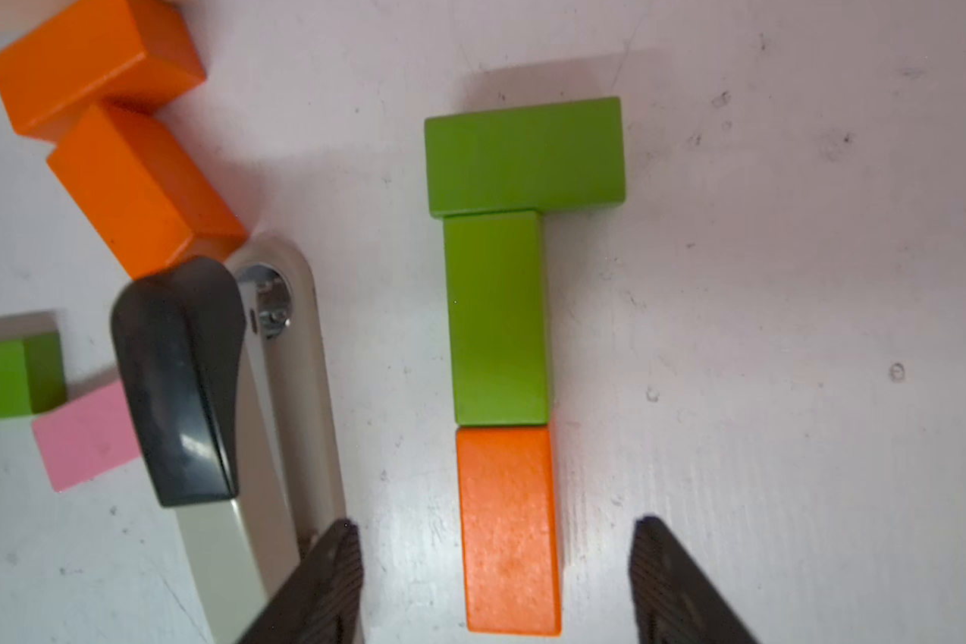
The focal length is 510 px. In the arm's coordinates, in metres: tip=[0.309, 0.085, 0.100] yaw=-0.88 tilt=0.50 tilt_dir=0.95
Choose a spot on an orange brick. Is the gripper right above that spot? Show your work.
Orange brick: at (509, 532)
Where the gripper would land: (535, 439)
Offset right in the picture ≈ -0.008 m
Offset up in the picture ≈ -0.027 m
Picture right, in the arm's axes = (cos(yaw), sin(yaw)) = (cos(-0.88), sin(-0.88)) = (0.637, -0.771)
Picture up, in the arm's axes = (-sin(yaw), cos(yaw)) = (0.771, 0.637)
Move = offset right · picture right + offset up · picture up = -0.008 · (0.637, -0.771) + (-0.027) · (0.771, 0.637) = (-0.026, -0.011) m
Target = tip + move = (0.309, 0.085) + (-0.026, -0.011) = (0.283, 0.074) m
Length of the move = √((-0.026)² + (-0.011)²) = 0.028 m
Lined up (within 0.02 m)? 0.028 ≥ 0.02, so no
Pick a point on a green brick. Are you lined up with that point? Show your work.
Green brick: at (524, 155)
Where the gripper would land: (535, 439)
Offset right in the picture ≈ -0.003 m
Offset up in the picture ≈ 0.081 m
Picture right, in the arm's axes = (cos(yaw), sin(yaw)) = (cos(-0.88), sin(-0.88)) = (0.637, -0.771)
Picture up, in the arm's axes = (-sin(yaw), cos(yaw)) = (0.771, 0.637)
Move = offset right · picture right + offset up · picture up = -0.003 · (0.637, -0.771) + 0.081 · (0.771, 0.637) = (0.061, 0.054) m
Target = tip + move = (0.309, 0.085) + (0.061, 0.054) = (0.370, 0.139) m
Length of the move = √(0.061² + 0.054²) = 0.081 m
Lined up (within 0.02 m)? 0.081 ≥ 0.02, so no
